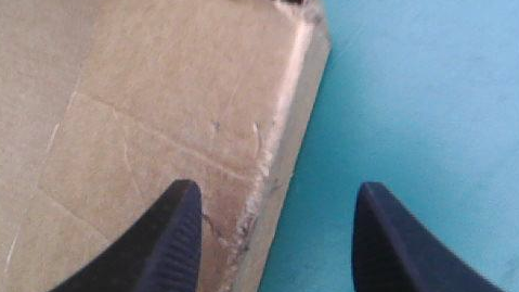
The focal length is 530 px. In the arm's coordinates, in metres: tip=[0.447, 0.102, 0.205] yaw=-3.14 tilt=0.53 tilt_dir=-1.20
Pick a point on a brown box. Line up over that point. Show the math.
Brown box: at (126, 36)
Where the gripper would land: (329, 186)
Error right in the picture: about -0.065 m
Error up in the picture: about 0.054 m
Picture right, in the arm's axes = (cos(yaw), sin(yaw)) = (cos(-3.14), sin(-3.14)) = (-1.000, -0.002)
Picture up, in the arm's axes = (-sin(yaw), cos(yaw)) = (0.002, -1.000)
Move = error right * picture right + error up * picture up = -0.065 * (-1.000, -0.002) + 0.054 * (0.002, -1.000) = (0.065, -0.054) m
Goal = tip + move = (0.447, 0.102) + (0.065, -0.054) = (0.512, 0.048) m
Distance to move = sqrt(0.065^2 + (-0.054)^2) = 0.085 m
Lined up before the move (within 0.02 m)? 0.085 >= 0.02, so no
